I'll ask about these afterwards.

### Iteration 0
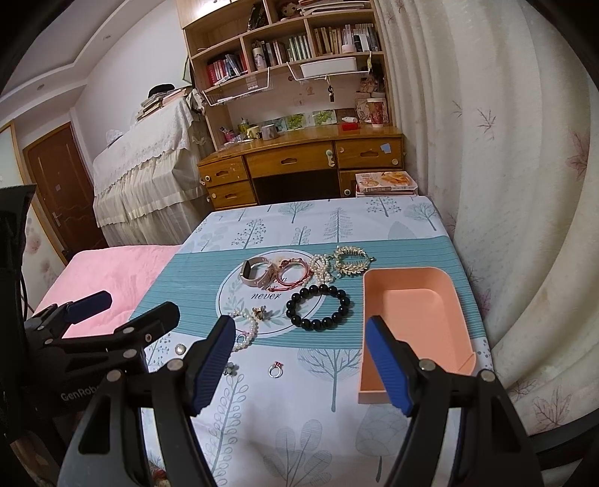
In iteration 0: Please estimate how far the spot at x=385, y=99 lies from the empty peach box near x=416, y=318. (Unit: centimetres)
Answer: Approximately 137.4 cm
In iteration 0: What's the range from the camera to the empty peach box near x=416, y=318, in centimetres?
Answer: Approximately 28.1 cm

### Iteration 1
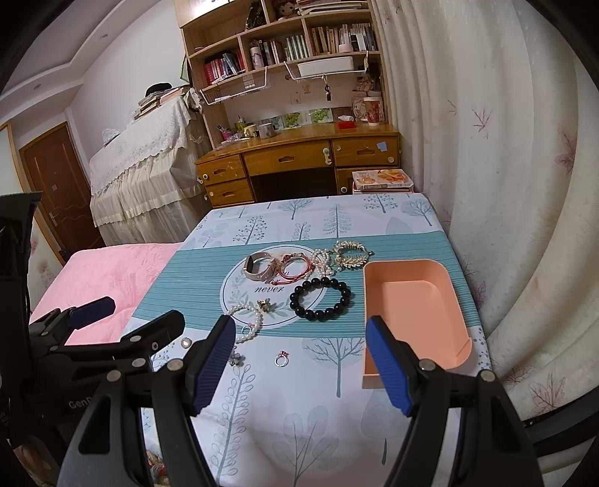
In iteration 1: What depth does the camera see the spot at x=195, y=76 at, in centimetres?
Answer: Approximately 104.5 cm
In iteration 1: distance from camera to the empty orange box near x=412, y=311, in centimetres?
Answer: Approximately 29.8 cm
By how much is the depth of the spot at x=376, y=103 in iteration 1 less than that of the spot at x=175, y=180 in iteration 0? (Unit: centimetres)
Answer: 23.0 cm
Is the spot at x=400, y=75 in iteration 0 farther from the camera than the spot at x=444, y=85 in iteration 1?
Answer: Yes
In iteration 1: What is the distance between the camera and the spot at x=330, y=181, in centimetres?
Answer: Approximately 124.1 cm
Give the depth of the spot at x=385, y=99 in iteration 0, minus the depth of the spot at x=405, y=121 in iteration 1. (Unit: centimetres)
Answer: 22.5 cm
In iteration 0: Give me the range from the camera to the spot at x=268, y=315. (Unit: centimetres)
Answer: Approximately 34.8 cm
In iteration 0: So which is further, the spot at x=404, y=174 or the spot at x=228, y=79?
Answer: The spot at x=228, y=79
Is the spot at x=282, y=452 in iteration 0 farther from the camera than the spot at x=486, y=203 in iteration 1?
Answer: No
